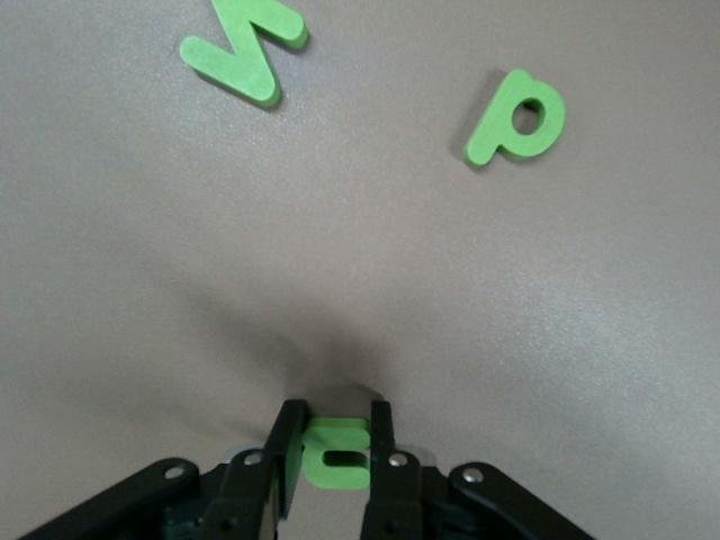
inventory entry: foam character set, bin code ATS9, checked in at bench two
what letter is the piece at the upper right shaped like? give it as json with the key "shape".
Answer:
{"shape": "p"}
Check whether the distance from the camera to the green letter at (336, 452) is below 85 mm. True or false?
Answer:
false
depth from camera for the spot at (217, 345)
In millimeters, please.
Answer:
155
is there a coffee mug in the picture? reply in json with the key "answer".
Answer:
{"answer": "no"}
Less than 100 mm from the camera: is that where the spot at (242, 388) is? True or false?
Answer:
false
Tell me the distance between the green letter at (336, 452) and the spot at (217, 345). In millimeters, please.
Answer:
58
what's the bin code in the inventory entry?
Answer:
the bin code is ATS9.
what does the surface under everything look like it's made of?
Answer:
it looks like a smooth, slightly shiny laminate or plastic.
